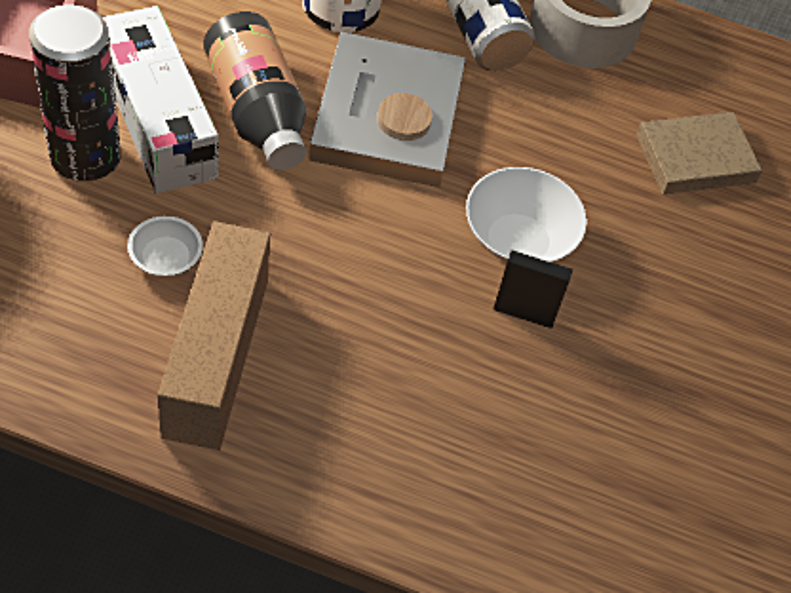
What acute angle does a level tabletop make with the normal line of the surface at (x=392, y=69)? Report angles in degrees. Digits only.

90

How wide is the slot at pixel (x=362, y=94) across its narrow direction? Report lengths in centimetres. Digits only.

1.3

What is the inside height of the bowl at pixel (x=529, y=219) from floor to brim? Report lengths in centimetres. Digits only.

3.0

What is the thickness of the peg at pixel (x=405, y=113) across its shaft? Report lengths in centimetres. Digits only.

4.3

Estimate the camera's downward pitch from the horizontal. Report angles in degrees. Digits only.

54

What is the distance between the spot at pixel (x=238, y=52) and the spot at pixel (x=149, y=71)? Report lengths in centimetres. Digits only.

7.0

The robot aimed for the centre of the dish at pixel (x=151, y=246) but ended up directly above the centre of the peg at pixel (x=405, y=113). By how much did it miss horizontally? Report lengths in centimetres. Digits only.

22.0

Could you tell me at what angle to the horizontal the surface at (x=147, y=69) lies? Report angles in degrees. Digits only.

0

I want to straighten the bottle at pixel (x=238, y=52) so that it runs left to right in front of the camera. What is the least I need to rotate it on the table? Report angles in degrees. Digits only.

69

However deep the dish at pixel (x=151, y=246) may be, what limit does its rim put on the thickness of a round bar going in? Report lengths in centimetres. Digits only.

4.7

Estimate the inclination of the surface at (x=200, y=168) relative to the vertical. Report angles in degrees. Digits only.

0

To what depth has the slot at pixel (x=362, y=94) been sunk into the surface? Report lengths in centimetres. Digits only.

0.6

